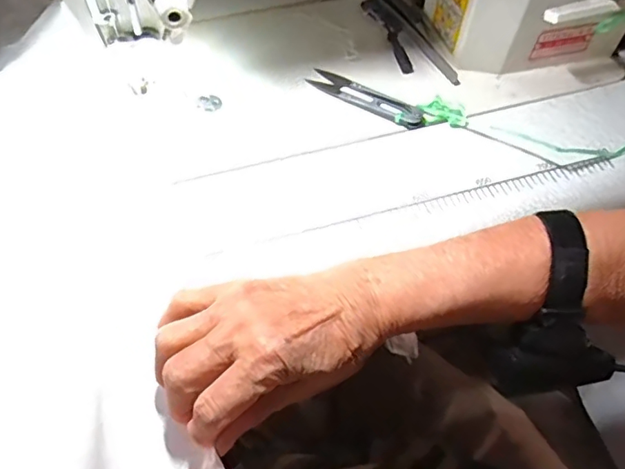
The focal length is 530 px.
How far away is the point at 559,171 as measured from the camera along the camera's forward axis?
38.7 cm

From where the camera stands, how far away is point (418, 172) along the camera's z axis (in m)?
0.39

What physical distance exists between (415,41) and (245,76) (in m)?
0.15

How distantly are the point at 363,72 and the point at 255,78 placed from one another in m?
0.09

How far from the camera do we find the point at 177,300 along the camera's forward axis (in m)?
0.31

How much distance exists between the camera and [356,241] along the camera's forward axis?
362 millimetres

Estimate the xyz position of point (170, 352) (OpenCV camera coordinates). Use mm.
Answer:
(-77, 64, 289)

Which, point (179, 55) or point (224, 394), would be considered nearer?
point (224, 394)

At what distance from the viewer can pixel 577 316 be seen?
316 millimetres

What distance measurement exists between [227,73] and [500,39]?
218 millimetres

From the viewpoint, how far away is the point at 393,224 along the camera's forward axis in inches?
14.42

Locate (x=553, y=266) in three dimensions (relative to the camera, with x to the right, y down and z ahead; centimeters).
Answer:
(14.0, 1.9, 31.1)

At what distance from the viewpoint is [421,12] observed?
1.543 ft

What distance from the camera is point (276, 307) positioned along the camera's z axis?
29.6cm

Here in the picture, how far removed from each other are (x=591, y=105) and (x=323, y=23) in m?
0.23

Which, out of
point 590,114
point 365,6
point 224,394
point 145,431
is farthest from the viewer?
point 365,6

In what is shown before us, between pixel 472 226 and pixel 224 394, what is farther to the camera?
pixel 472 226

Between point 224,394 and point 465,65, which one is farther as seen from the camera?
point 465,65

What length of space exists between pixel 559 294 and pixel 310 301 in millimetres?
146

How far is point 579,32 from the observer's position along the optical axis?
1.368ft

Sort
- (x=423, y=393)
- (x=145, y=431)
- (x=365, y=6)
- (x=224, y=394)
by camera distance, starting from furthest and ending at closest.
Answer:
(x=423, y=393), (x=365, y=6), (x=145, y=431), (x=224, y=394)

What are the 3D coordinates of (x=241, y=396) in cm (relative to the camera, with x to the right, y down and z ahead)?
(-3.6, 8.1, 26.9)

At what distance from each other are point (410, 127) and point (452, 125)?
0.03 metres
